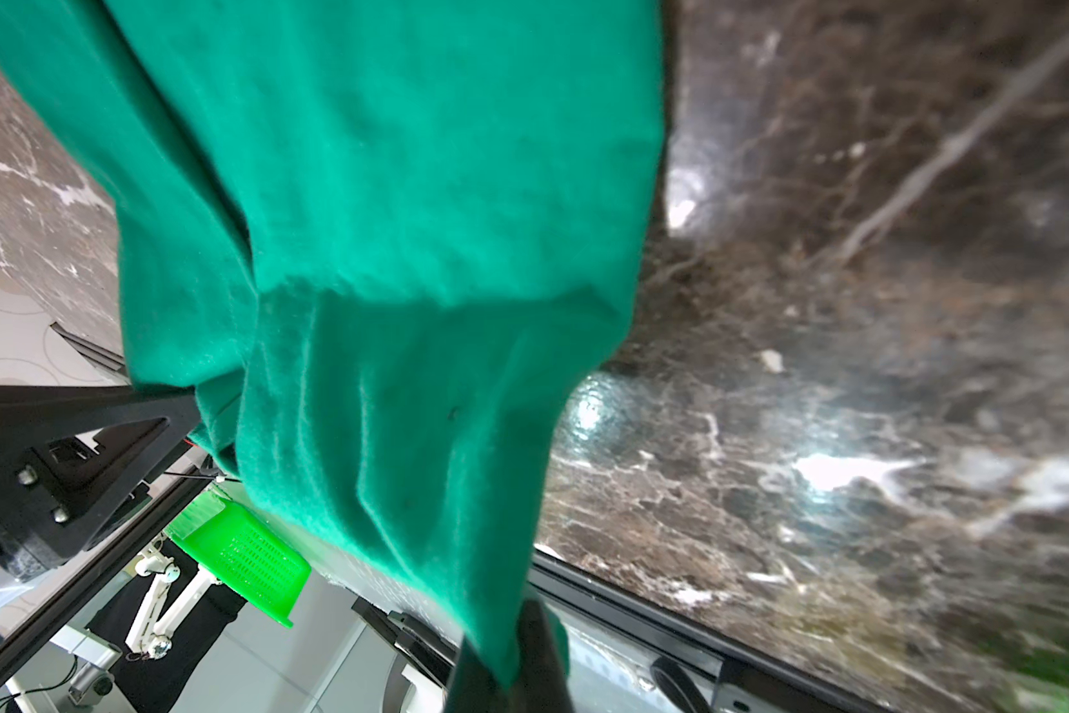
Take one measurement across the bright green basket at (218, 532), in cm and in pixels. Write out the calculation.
Actual span ~ 24.3 cm
Edge pixels: (187, 507), (298, 596)
Span in the image = sqrt((298 - 187)**2 + (596 - 507)**2) = 142 px
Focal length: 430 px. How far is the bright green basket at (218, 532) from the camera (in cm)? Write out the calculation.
Distance from the camera = focal length * actual span / span in the image = 430 * 24.3 / 142 = 73.6 cm
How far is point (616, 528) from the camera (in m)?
0.159
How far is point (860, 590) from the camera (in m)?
0.114
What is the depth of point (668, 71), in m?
0.063
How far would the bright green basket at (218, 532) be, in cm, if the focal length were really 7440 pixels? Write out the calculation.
Distance from the camera = focal length * actual span / span in the image = 7440 * 24.3 / 142 = 1273.2 cm
